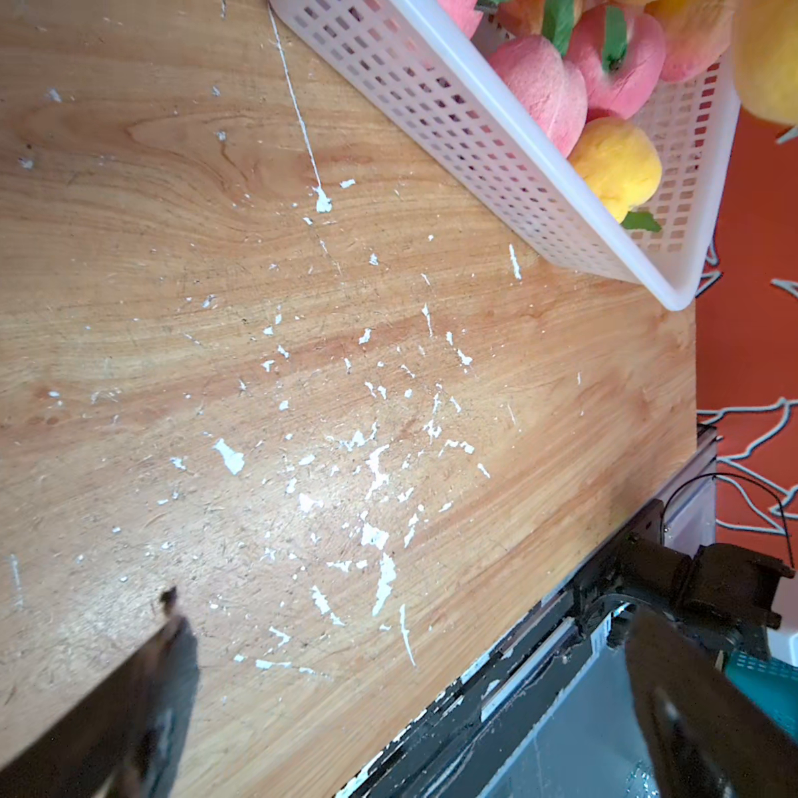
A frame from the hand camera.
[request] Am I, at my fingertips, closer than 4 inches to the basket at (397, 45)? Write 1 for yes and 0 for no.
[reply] 0
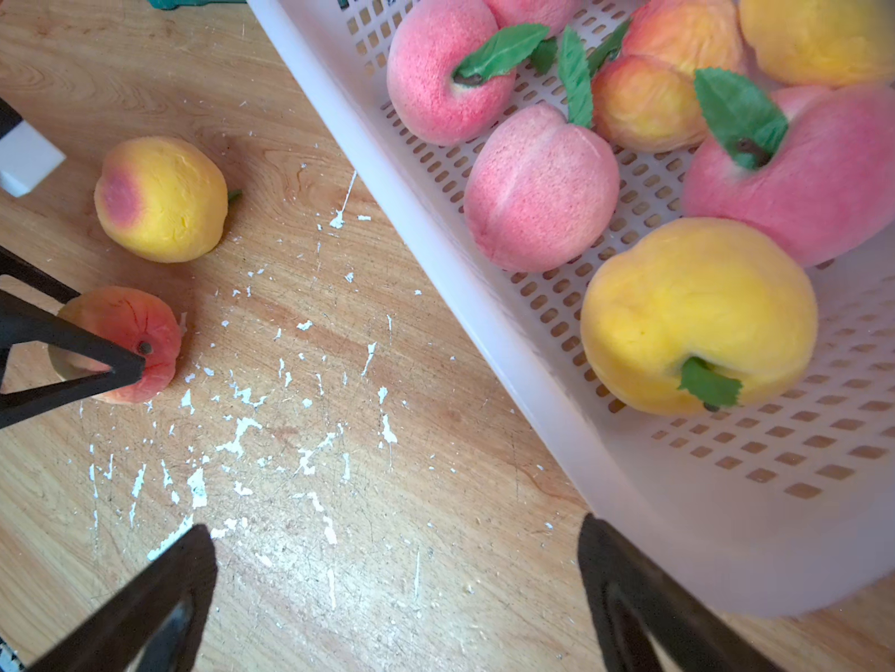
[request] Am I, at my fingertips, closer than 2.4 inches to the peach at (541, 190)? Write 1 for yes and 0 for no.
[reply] 0
